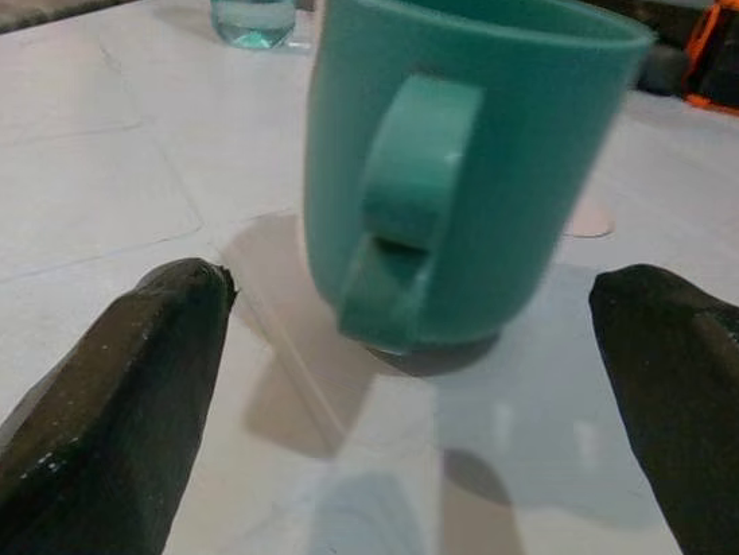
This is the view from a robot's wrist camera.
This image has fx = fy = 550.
In this image, the depth of the spot at (124, 415) is roughly six centimetres.
The segment joining the spot at (142, 111) and the spot at (124, 415) has a length of twenty-six centimetres.
As for the spot at (167, 208) and the spot at (121, 389), the farther away is the spot at (167, 208).
Measured from the camera, the spot at (142, 111) is twenty-eight centimetres away.
Going straight from the spot at (668, 332) to the spot at (121, 389) covers seven centimetres.
